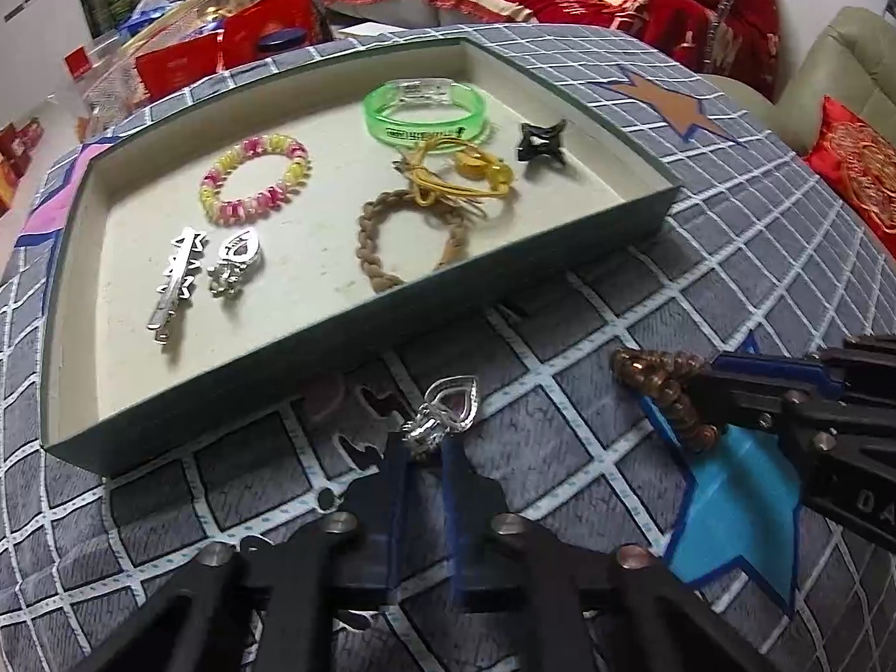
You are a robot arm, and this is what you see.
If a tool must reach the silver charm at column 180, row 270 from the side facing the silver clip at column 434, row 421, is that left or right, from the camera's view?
Right
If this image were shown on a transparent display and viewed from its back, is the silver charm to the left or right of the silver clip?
Right
